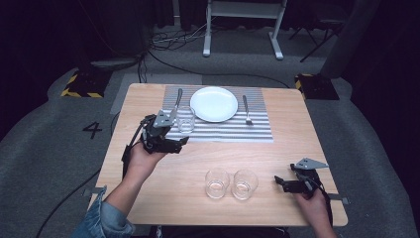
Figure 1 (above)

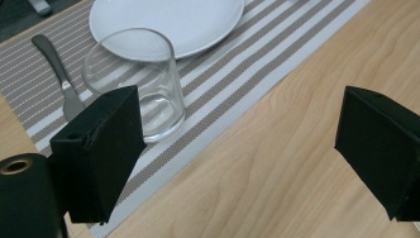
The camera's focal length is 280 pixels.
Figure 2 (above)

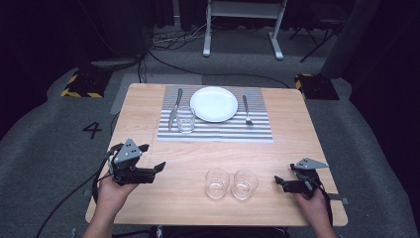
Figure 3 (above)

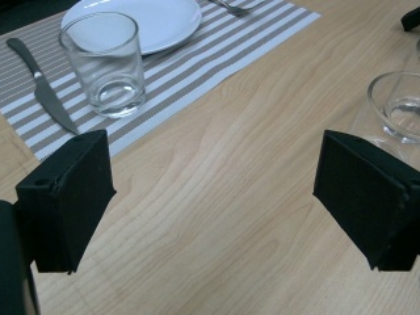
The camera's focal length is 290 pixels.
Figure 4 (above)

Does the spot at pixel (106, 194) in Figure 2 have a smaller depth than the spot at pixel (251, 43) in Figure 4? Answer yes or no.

yes

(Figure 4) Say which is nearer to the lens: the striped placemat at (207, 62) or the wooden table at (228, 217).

the wooden table

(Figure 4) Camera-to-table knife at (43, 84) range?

~335 mm

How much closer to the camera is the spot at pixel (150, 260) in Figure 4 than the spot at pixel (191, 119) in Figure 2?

65 mm

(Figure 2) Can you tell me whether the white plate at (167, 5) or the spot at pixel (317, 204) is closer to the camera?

the spot at pixel (317, 204)

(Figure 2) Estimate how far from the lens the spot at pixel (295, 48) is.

~322 mm

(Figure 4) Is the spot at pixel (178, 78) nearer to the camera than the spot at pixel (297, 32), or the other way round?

the spot at pixel (178, 78)

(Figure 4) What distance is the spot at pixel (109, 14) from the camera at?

~284 mm

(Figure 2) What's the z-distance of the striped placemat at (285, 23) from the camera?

~346 mm

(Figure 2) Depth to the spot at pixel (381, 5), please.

~346 mm

